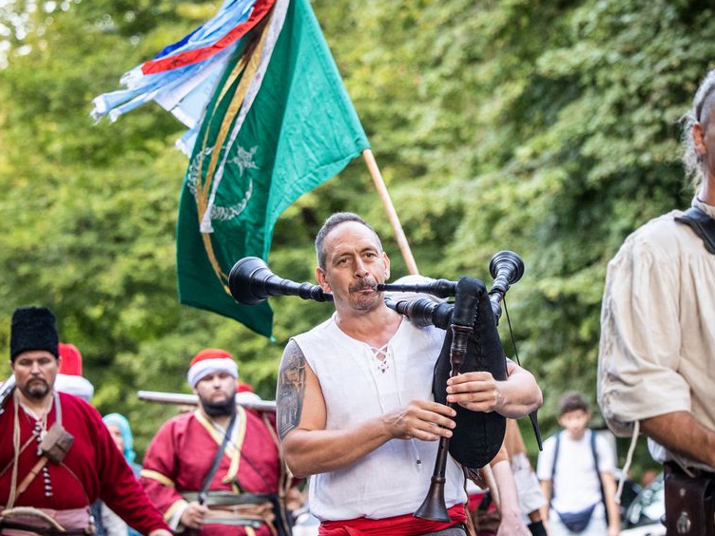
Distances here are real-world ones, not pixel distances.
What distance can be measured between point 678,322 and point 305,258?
57.0ft

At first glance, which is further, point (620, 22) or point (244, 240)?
point (620, 22)

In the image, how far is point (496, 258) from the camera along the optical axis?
517 cm

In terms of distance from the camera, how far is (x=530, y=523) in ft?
24.9

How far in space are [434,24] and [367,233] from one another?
1372cm

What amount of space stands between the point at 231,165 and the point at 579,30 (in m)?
9.14

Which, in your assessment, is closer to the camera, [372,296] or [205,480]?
[372,296]

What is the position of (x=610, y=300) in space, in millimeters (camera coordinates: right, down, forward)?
(731, 94, 4065)

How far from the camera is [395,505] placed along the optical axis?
5.00 m

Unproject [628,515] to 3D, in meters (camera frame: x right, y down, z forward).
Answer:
(2.99, 2.73, 15.46)

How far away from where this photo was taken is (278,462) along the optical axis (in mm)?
9663

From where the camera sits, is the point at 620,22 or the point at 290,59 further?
the point at 620,22

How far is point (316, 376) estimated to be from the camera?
5138mm

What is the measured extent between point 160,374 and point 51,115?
5339 millimetres

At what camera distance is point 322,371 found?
5130 millimetres

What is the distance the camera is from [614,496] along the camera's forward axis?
1351cm

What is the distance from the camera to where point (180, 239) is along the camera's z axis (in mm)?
8857

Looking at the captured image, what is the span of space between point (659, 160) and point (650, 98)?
2.43ft

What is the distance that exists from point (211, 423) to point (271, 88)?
8.25ft

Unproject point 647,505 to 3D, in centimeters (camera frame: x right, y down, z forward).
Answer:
(313, 256, 1518)

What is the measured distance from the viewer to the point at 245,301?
585cm

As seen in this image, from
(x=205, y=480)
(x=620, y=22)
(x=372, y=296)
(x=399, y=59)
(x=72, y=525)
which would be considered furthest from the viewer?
(x=399, y=59)

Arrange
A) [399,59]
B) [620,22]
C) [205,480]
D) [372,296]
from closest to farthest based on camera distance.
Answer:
[372,296], [205,480], [620,22], [399,59]
